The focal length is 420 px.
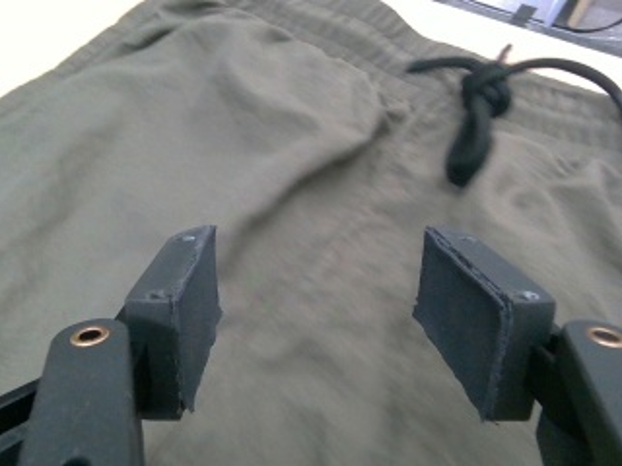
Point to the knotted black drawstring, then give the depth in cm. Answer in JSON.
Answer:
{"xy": [477, 107], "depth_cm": 20.0}

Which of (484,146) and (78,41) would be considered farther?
(78,41)

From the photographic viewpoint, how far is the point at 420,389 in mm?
150

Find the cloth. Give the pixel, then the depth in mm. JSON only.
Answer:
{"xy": [166, 125], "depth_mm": 233}

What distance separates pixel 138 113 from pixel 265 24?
9.3cm

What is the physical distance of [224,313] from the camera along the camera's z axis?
6.41 inches

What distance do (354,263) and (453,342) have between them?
3.67 inches

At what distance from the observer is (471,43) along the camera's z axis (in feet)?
0.904

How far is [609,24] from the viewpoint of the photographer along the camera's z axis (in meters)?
1.295

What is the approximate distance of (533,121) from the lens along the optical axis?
21.5 centimetres

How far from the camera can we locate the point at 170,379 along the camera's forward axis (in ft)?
0.235

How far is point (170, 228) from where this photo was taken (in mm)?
195

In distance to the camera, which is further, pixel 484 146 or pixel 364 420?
pixel 484 146

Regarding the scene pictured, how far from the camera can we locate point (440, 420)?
0.145 m

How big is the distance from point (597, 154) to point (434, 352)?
0.421ft

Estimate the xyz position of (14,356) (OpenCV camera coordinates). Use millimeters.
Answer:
(-122, 51, 165)

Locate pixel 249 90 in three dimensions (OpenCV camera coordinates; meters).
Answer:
(-0.033, -0.075, 0.221)

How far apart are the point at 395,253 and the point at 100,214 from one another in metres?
0.142

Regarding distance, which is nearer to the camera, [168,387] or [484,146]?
[168,387]
